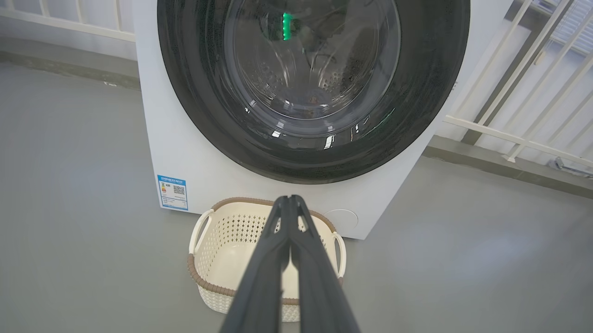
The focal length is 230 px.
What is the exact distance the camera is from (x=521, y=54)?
3.423ft

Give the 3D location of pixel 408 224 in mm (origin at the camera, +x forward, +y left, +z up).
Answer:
(798, -401, -223)

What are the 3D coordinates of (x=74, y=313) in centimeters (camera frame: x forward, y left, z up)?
(38.1, 39.9, -27.4)

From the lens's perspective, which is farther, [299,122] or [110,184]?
[110,184]

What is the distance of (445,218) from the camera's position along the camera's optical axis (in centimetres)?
87.6

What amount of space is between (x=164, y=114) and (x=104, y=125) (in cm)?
56.9

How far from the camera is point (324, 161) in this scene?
45.3cm

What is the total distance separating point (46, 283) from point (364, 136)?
2.199 feet

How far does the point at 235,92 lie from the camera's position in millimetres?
422

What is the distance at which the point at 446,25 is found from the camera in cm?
31.5

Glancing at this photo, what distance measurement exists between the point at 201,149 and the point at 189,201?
170mm

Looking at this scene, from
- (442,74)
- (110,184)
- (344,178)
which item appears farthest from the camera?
(110,184)

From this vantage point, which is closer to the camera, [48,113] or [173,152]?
[173,152]

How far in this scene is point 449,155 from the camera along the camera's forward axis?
1.264 meters

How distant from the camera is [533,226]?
38.23 inches

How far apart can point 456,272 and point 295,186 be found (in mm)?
566

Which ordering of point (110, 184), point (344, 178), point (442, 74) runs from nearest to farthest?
point (442, 74) < point (344, 178) < point (110, 184)

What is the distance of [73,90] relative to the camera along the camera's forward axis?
2.966 feet

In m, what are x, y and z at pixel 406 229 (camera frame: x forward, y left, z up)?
(0.770, -0.381, -0.234)

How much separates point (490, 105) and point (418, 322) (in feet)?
4.104

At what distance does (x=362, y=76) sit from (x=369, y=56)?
3.5cm

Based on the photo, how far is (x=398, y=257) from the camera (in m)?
0.657
